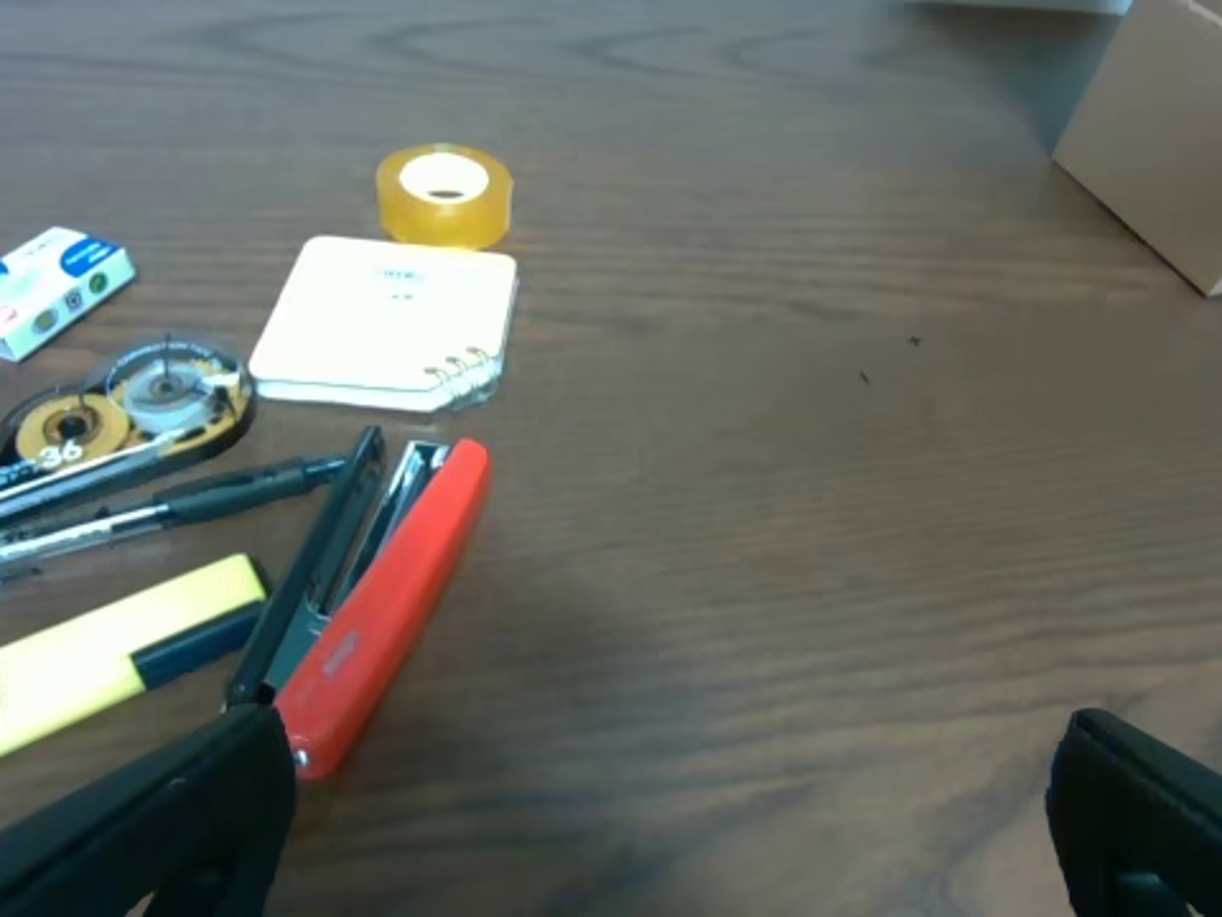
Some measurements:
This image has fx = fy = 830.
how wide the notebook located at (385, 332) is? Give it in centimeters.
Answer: About 8.1cm.
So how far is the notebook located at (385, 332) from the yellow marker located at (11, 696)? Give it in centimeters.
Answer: About 15.0cm.
